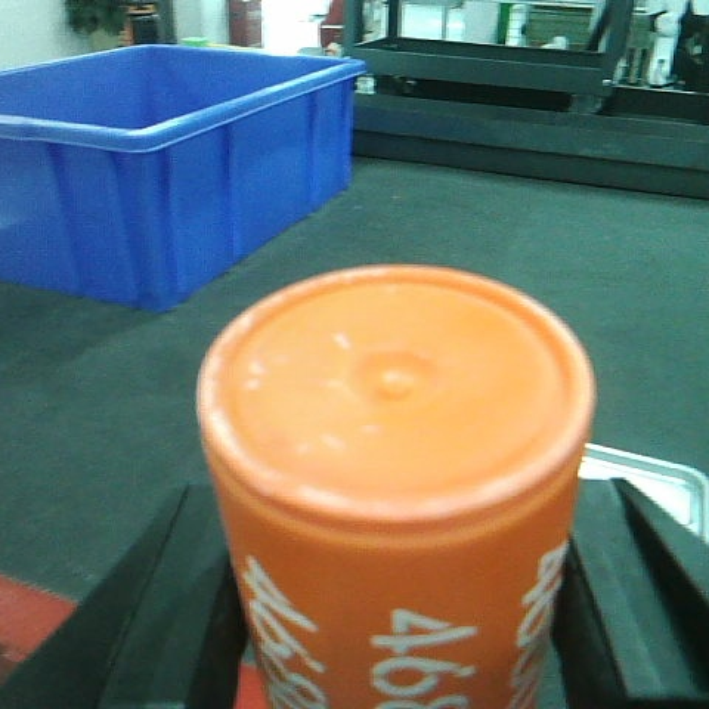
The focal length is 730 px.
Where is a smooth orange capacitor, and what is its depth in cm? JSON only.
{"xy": [398, 412], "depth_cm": 7.5}
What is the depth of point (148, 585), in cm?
8.5
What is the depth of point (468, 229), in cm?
90.3
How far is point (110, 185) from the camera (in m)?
0.63
